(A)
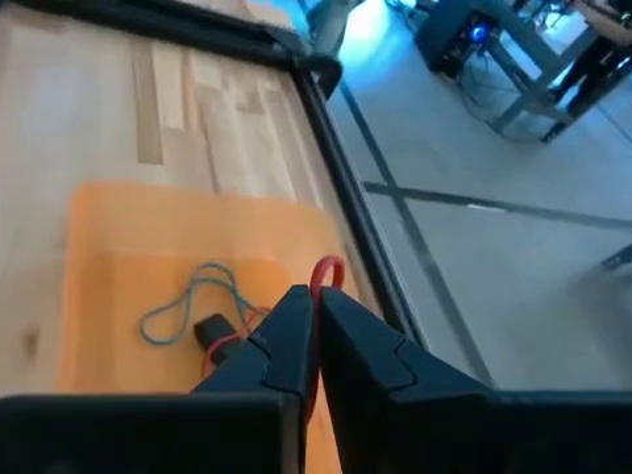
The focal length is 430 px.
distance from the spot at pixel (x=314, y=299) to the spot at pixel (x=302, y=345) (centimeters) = 2.5
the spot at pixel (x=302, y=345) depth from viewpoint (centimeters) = 7.3
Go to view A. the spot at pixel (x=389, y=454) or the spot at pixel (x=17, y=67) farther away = spot at pixel (x=17, y=67)
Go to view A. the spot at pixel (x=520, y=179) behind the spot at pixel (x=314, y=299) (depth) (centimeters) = 276.6
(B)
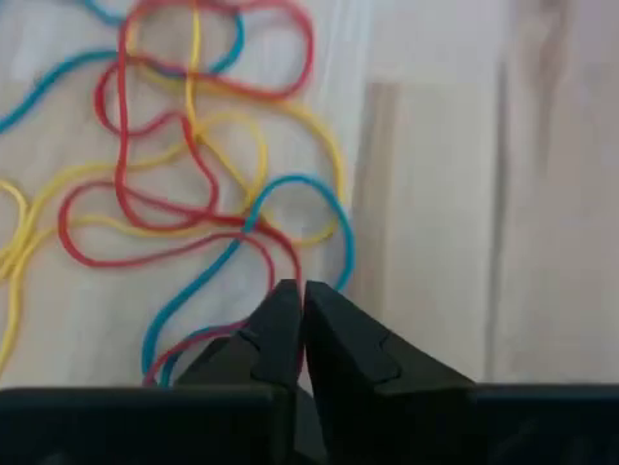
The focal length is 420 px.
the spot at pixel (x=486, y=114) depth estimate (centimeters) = 14.3
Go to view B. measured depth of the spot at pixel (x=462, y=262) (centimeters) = 13.3
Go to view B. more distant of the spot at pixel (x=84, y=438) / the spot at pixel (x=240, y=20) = spot at pixel (x=240, y=20)
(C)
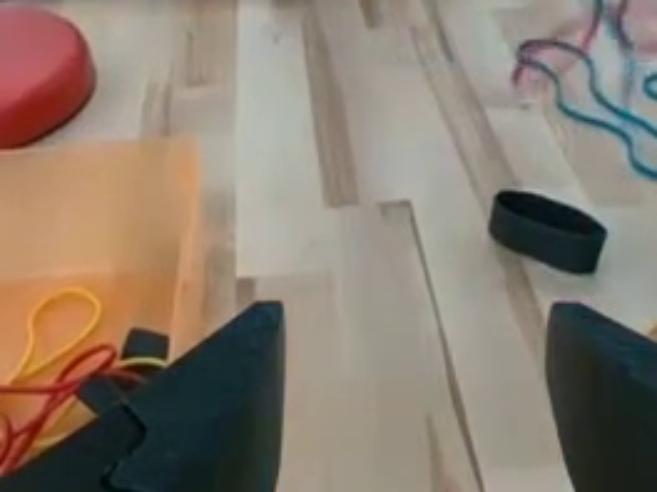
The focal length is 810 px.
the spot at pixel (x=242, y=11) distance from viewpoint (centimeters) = 56.6
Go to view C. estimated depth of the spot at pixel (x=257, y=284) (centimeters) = 36.7
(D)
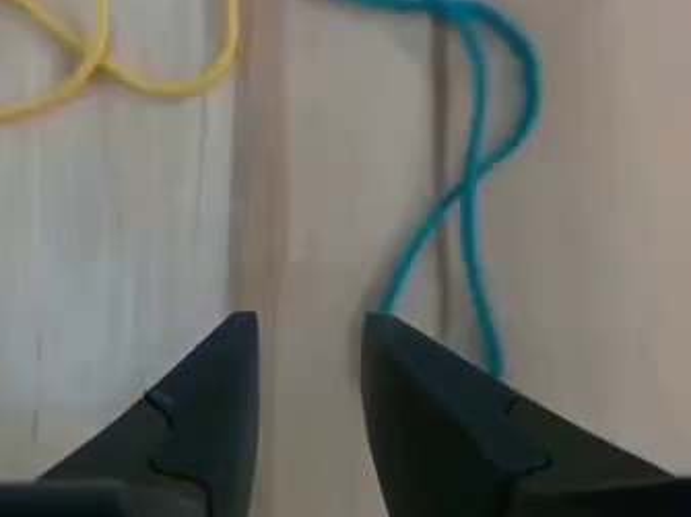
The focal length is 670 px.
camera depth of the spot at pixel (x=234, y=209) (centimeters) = 13.6
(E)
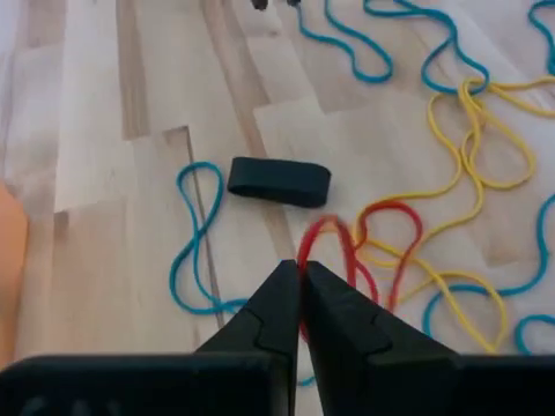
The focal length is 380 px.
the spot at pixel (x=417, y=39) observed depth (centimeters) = 27.3
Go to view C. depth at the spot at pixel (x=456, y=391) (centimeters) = 31.9
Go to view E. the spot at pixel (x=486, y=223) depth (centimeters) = 19.6
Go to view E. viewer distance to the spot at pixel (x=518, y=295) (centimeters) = 17.7
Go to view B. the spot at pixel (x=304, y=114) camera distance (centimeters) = 14.2
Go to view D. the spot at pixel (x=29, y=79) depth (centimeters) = 13.0
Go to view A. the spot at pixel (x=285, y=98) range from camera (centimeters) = 53.7
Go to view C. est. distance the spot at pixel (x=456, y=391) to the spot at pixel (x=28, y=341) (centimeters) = 17.9
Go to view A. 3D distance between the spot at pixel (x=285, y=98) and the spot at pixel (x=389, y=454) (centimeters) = 51.9
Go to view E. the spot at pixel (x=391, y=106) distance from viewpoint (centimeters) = 24.3
